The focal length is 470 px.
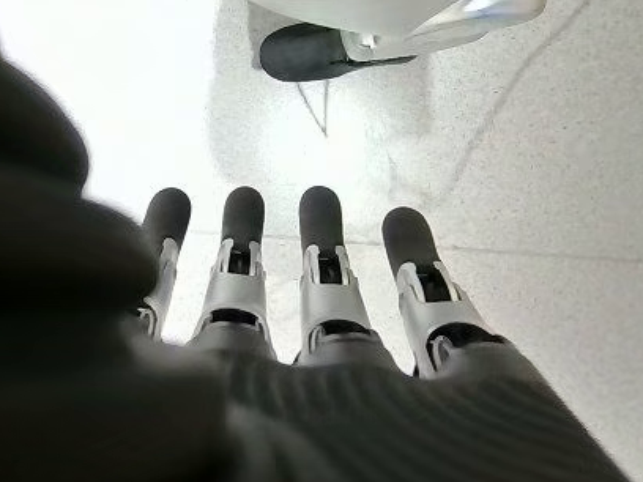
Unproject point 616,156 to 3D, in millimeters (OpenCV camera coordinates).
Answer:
(318, -95, 571)

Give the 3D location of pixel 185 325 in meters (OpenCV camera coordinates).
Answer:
(-0.177, 0.111, 0.603)

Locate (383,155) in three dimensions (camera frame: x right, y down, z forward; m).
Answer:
(0.071, -0.100, 0.556)

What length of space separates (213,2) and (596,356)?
613 mm

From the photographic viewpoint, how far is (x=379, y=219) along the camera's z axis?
576mm

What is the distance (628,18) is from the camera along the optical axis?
533 mm

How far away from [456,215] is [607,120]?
0.603 feet

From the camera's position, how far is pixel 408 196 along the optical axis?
1.868 ft

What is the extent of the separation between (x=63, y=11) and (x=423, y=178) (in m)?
0.469

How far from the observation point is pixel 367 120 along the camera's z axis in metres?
0.544

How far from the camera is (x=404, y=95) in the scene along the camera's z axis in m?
0.539

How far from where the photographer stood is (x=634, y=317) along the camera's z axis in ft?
2.043

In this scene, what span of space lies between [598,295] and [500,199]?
0.161 meters

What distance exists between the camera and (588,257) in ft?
1.969

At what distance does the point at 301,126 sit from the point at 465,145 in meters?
0.184

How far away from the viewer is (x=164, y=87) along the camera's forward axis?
52.3cm

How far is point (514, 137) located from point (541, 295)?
0.620 ft

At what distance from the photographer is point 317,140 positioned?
0.549 m
